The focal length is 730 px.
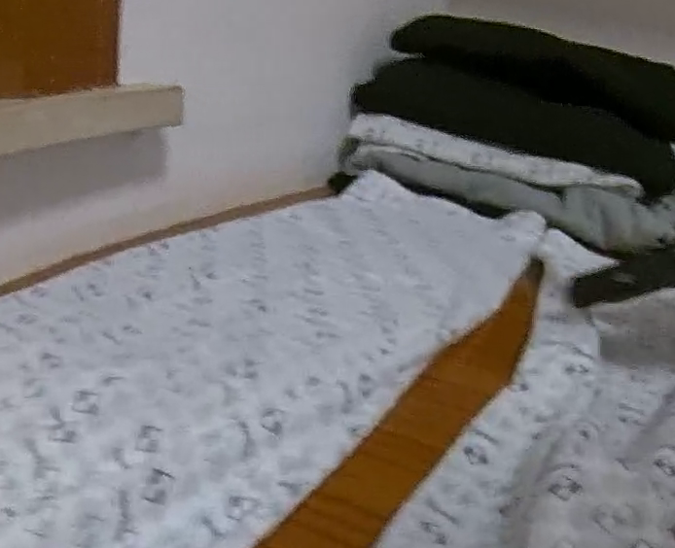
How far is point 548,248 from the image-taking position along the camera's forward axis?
1.839 feet

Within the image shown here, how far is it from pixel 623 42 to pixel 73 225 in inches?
27.77

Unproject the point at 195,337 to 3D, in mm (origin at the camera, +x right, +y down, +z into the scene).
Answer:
(-69, 30, 350)

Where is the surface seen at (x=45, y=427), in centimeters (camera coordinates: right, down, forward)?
(-11.1, 5.3, 25.5)

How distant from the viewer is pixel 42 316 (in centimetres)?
36.5

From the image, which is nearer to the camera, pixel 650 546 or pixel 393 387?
pixel 650 546

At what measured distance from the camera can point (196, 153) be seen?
0.566 meters

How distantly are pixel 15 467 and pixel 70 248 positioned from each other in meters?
0.271

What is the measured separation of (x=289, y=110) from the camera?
0.662 metres

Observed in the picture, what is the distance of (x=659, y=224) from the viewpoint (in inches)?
23.77

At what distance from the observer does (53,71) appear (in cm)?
41.4

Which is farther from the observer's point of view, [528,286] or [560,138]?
[560,138]

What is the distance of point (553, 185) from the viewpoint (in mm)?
652

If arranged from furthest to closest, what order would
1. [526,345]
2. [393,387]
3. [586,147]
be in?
[586,147] → [526,345] → [393,387]

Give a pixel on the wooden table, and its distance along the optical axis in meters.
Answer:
(358,480), 0.254 meters

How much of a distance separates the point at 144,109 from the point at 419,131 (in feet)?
1.077

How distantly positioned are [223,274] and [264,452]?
0.204 metres

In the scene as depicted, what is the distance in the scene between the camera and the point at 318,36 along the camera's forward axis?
0.675m
